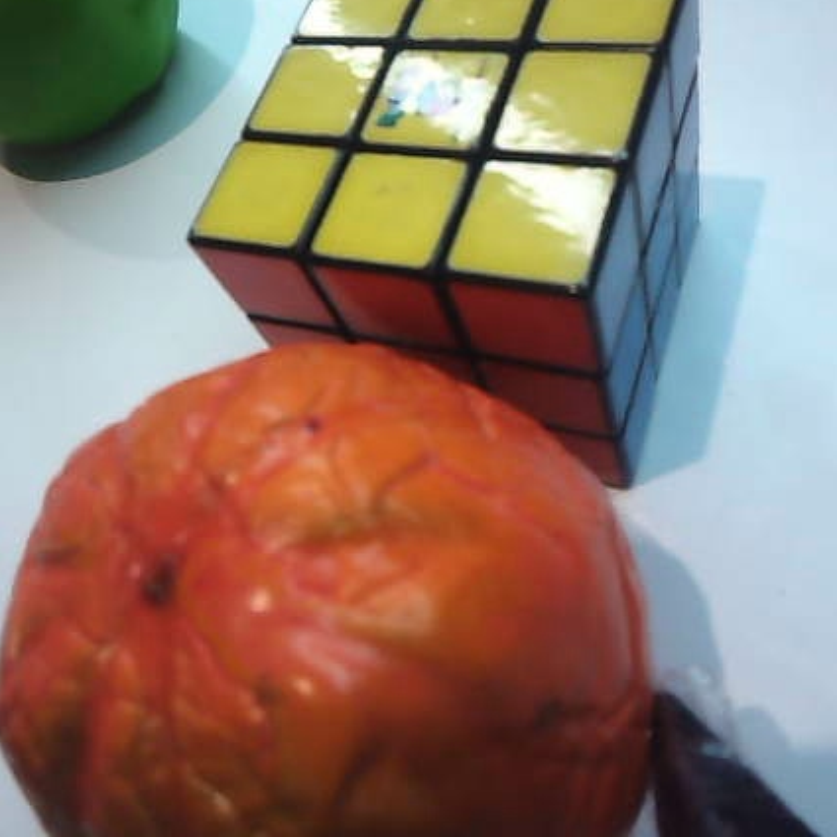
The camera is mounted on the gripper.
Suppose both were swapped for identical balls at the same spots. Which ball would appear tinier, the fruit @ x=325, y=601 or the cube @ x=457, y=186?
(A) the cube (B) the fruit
A
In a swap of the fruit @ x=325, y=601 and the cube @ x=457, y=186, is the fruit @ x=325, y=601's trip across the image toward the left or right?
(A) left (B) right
B
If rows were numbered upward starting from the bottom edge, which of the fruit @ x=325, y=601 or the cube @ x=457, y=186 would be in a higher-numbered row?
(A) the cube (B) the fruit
A
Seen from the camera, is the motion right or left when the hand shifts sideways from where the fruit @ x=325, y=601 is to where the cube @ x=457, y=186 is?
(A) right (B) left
A
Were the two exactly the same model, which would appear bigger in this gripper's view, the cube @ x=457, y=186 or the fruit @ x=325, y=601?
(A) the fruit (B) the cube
A
